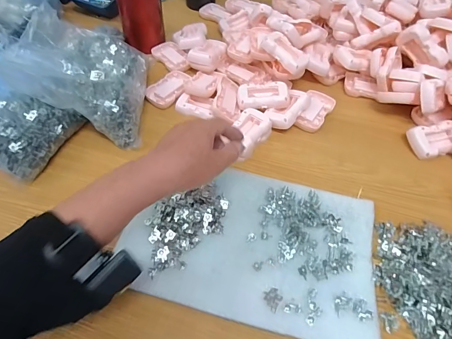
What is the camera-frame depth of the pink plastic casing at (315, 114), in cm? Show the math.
Opposite edges: (322, 92), (308, 132)
True size parallel to the image plane: about 7.3 cm
Size in pixels = sqrt((322 - 308)^2 + (132 - 92)^2) = 42 px
Focal length: about 330 px
Depth = focal length * true size / size in pixels = 330 * 7.3 / 42 = 57.4 cm
